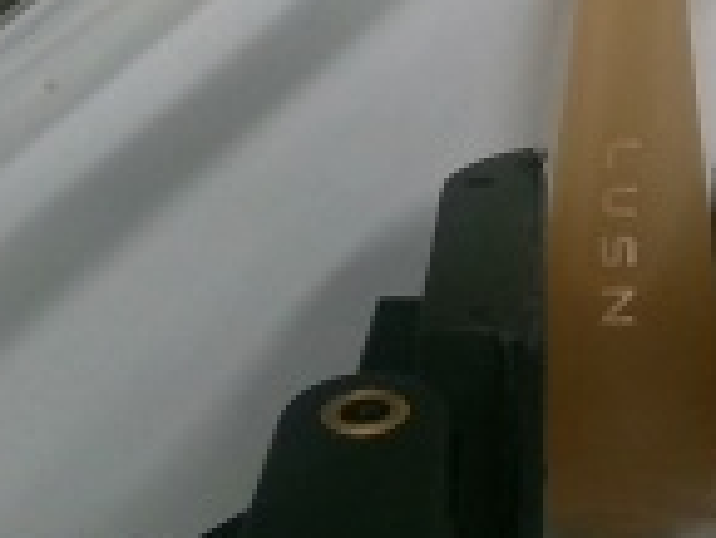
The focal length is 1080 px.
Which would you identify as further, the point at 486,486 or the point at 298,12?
the point at 298,12

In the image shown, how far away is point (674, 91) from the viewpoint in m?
0.10

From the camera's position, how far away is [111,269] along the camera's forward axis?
12.1 centimetres

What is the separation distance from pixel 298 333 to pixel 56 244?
2.9 cm

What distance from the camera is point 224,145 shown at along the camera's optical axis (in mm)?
125

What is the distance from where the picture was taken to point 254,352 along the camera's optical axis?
0.12 meters

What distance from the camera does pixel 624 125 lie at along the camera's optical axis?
0.10 metres

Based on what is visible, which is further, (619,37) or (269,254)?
(269,254)

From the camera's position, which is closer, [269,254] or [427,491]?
[427,491]

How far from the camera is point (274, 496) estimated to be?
64 millimetres

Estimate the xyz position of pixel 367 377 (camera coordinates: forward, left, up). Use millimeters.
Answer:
(73, -1, -7)

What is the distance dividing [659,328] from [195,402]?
2.04 inches

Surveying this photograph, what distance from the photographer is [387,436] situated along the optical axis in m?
0.07

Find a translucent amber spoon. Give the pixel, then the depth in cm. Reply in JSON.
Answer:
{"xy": [629, 106], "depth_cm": 9.6}

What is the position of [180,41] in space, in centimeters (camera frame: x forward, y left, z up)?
(13.0, 2.1, 2.7)

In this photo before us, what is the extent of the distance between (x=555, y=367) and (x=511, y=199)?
1.5 cm

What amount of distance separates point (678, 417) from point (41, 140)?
0.08 metres

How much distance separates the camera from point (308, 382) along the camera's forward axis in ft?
0.38
